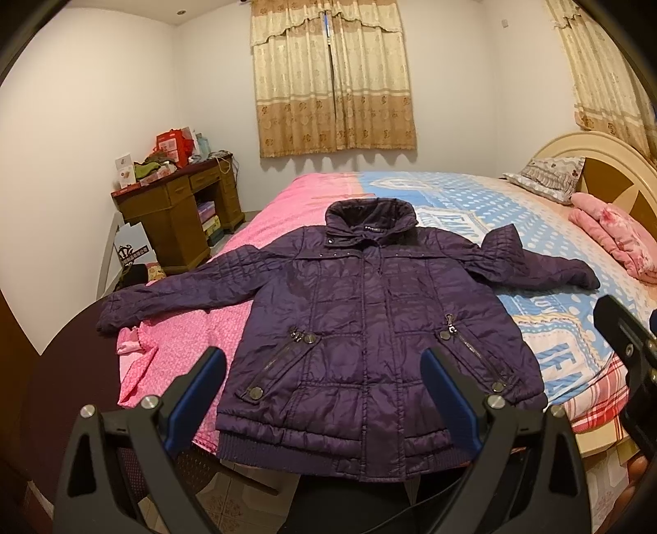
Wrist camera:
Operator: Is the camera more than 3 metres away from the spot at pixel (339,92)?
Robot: No
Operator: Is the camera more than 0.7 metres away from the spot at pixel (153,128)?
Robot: Yes
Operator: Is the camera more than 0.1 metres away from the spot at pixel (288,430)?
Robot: Yes
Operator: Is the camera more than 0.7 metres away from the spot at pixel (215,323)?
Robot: No
